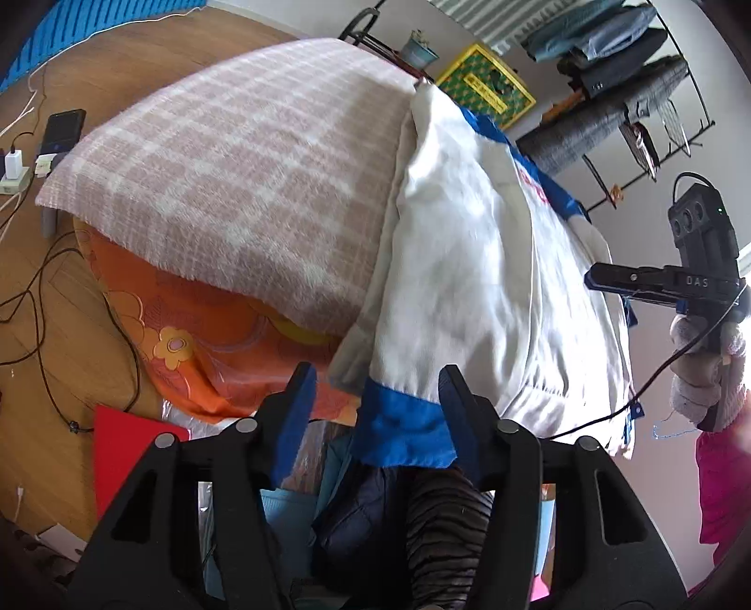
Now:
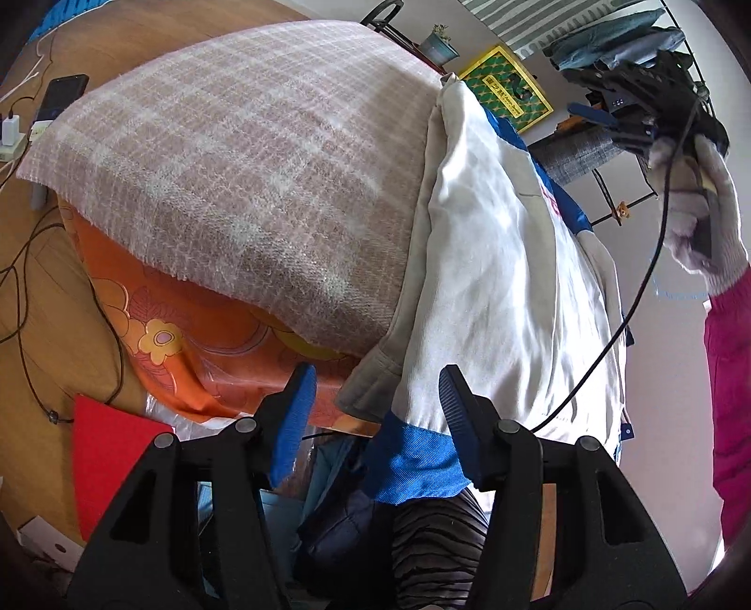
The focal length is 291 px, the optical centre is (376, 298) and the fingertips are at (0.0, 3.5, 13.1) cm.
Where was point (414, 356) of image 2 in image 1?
[383, 326]
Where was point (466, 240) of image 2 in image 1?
[429, 226]
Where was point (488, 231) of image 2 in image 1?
[453, 217]
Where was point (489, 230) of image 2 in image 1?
[454, 217]
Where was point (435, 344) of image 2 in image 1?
[402, 315]
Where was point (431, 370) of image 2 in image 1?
[401, 339]
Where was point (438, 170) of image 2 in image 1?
[405, 169]
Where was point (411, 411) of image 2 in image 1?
[385, 374]
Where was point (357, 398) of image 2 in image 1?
[344, 373]
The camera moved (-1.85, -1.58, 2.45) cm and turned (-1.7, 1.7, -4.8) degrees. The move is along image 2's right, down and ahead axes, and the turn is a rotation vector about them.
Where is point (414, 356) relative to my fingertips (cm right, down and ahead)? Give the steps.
Same point in image 1: (383, 326)
Lens distortion: small
Corrected for the turn = (383, 326) rotated by (1.7, -1.7, 4.8) degrees = (372, 317)
Disparity in x = 372 − 414 = -42 px
Pixels from centre = 372 − 376 = -4 px
Depth = (focal length × move right − pixels from centre × move ahead) ÷ disparity = (291 × (-1.85) − (-4) × 2.45) ÷ (-42) = (-538.35 − (-9.8)) ÷ (-42) = -528.55 ÷ (-42) = 12.6 cm
Right of the camera = (x − centre x) × depth ÷ focal length = (414 − 376) × 12.6 ÷ 291 = 1.6 cm
Down from the camera = (y − centre y) × depth ÷ focal length = (356 − 298) × 12.6 ÷ 291 = 2.5 cm
Offset = (right, down, depth) − fingertips = (1.6, 2.5, 12.6) − (0.0, 3.5, 13.1) = (1.6, -1.0, -0.5) cm
Would the fingertips close on that exact spot? maybe
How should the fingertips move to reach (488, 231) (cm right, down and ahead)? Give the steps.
Same point in image 1: (453, 217)
Lens distortion: too large to triangulate
Estimated depth ≈ 20.6 cm
Right of the camera ≈ 8.6 cm
Down from the camera ≈ -5.1 cm
Offset = (right, down, depth) − fingertips = (8.6, -5.1, 20.6) − (0.0, 3.5, 13.1) = (8.6, -8.6, 7.5) cm
Would the fingertips close on that exact spot? no
